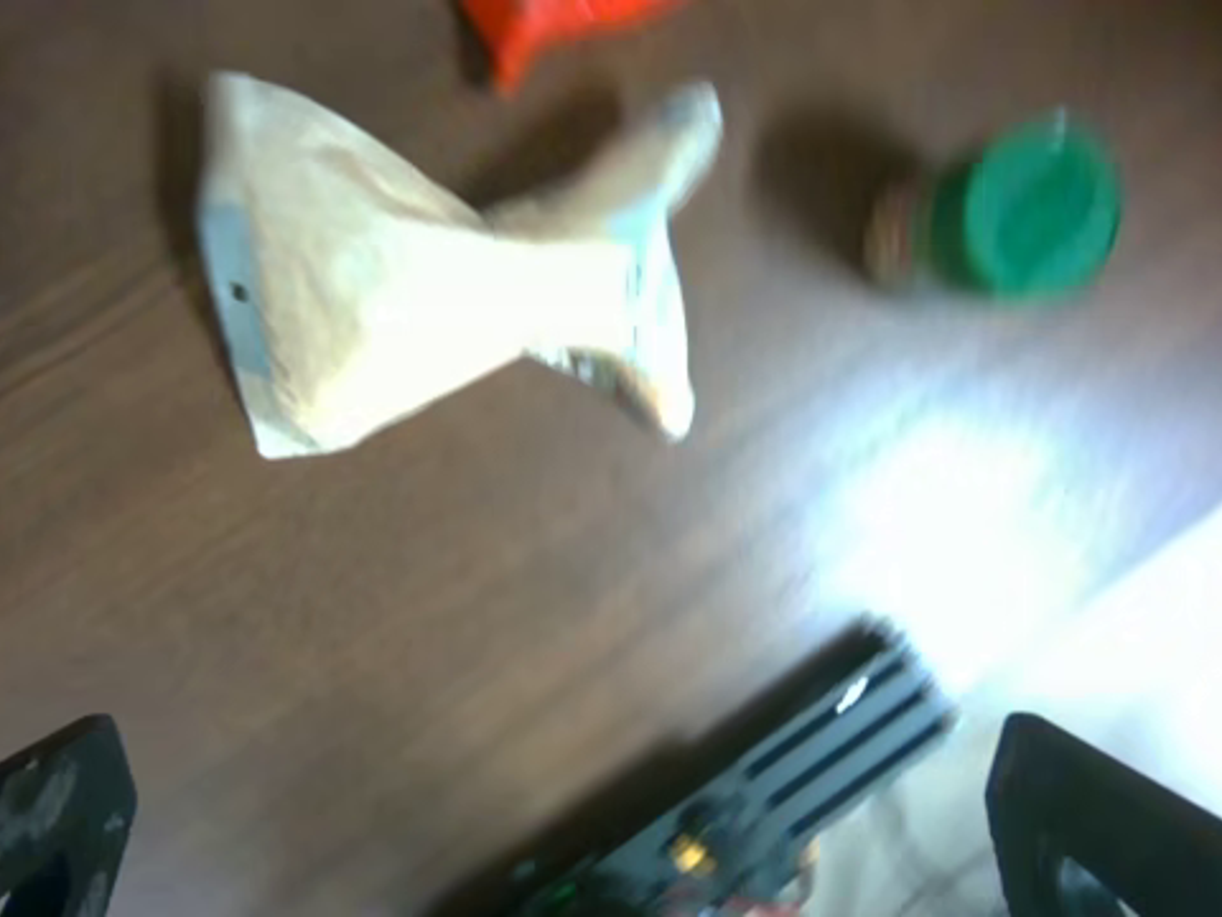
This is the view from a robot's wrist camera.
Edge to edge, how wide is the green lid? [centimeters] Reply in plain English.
Edge to edge, the green lid spans 7.4 centimeters.

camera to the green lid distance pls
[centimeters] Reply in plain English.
The green lid lies at roughly 31.1 centimeters from the camera.

